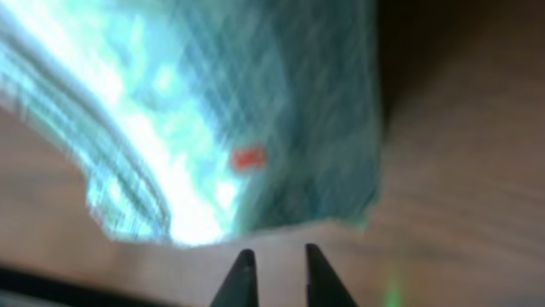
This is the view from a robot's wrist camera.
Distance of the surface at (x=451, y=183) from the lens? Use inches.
4.2 inches

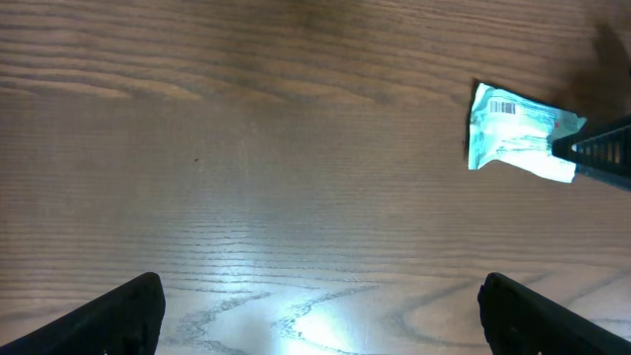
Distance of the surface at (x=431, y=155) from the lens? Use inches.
13.0 inches

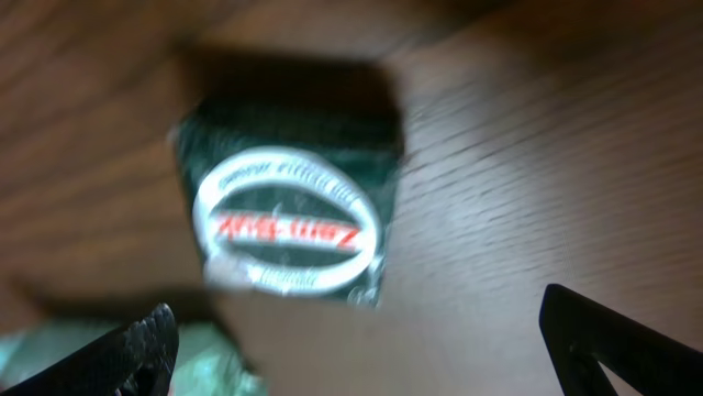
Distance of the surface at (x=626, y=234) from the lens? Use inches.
5.0 inches

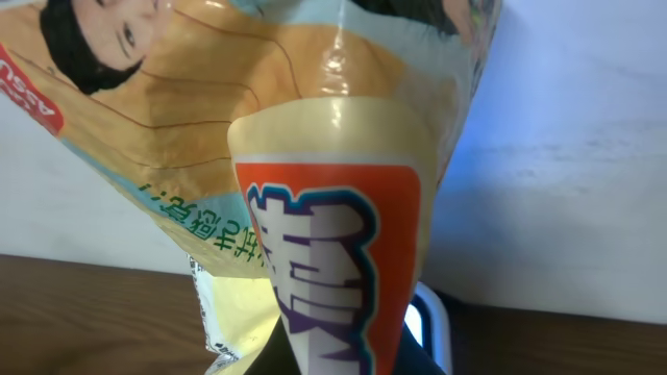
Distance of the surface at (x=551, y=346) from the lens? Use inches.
9.1 inches

